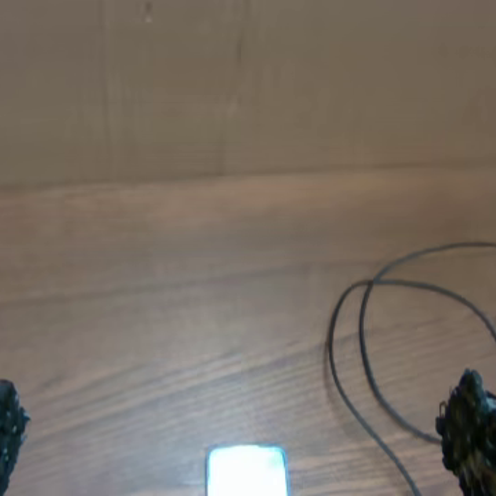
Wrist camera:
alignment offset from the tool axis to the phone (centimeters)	right: 0.4, down: 30.0
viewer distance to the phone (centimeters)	42.1
